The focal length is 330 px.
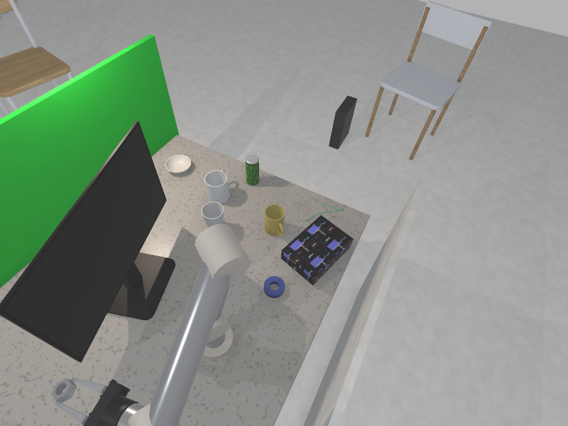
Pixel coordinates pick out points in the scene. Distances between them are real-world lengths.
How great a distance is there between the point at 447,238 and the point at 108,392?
1.95m

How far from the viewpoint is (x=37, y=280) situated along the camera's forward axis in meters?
0.66

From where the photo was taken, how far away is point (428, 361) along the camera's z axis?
5.274 ft

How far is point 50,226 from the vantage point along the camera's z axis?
1150 millimetres

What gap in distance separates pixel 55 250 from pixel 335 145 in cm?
206.9

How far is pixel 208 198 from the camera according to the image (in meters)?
1.34

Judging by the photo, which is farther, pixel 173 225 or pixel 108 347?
pixel 173 225

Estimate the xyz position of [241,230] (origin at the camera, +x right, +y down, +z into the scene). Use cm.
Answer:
(-16.2, 6.6, 126.0)

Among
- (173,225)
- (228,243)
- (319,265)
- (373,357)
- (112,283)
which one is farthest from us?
(373,357)

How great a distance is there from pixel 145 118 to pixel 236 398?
3.538ft

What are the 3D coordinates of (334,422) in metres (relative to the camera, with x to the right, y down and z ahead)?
(0.100, 0.413, 0.661)

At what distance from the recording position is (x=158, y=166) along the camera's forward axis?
1.44 m

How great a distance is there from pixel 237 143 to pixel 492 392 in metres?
2.10

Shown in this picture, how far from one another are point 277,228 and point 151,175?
1.521ft

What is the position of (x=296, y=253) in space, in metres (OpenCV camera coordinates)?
(0.042, 0.139, 1.142)

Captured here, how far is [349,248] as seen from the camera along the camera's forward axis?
1237 millimetres

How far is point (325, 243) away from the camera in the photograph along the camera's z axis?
46.17 inches

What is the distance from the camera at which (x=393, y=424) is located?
4.727ft

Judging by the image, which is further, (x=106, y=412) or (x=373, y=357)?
(x=373, y=357)

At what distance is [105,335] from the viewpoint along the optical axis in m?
1.00

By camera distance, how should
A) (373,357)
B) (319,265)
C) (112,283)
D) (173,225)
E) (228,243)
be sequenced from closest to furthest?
(228,243), (112,283), (319,265), (173,225), (373,357)

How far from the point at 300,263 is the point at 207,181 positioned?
498mm

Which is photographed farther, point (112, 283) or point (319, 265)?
point (319, 265)
